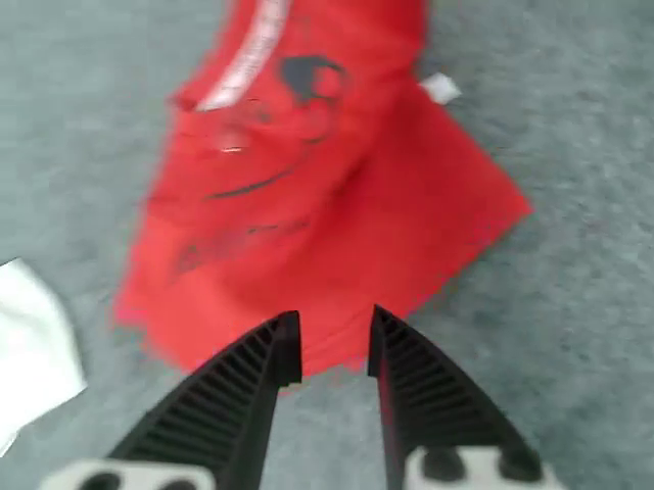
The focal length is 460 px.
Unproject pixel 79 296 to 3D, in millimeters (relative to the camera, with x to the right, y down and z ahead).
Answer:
(-149, 31, 280)

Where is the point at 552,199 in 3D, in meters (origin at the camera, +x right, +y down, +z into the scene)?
(0.117, -0.024, 0.239)

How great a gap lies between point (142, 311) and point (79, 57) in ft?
0.575

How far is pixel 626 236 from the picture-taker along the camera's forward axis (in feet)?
0.757

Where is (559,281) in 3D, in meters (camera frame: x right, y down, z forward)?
(0.118, 0.018, 0.234)

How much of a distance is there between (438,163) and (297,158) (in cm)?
7.5

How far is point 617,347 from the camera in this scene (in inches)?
8.91

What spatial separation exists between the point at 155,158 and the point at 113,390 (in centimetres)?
13.9

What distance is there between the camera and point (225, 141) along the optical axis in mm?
246

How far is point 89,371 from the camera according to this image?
273 millimetres

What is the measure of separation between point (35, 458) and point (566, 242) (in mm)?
325

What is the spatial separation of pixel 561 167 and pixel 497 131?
0.124 ft

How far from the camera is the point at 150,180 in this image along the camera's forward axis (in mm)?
283

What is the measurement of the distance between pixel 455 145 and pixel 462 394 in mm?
179

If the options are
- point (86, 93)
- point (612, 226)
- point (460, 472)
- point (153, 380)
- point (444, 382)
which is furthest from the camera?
point (86, 93)

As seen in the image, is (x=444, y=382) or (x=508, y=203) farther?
(x=508, y=203)

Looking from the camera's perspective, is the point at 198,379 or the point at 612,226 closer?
the point at 198,379

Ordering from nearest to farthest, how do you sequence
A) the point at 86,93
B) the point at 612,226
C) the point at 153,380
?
the point at 612,226 < the point at 153,380 < the point at 86,93

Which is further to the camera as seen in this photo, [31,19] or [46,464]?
[31,19]

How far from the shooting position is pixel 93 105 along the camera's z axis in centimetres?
29.7

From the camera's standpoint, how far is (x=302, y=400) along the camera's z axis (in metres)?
0.251

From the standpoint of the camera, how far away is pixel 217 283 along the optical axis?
0.239 meters

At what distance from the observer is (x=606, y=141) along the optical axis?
9.34 inches
